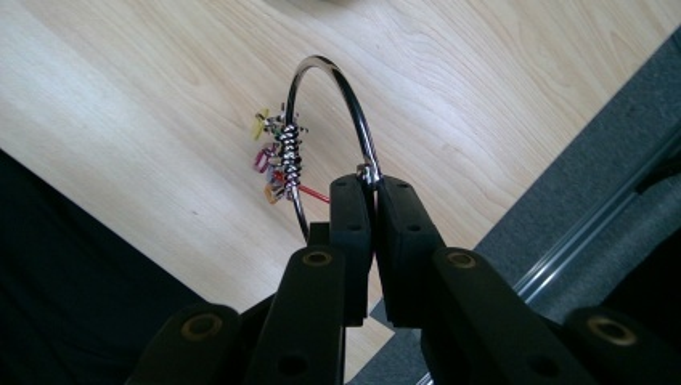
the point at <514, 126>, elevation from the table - 0 centimeters
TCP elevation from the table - 19 centimeters
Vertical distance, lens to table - 30 centimeters
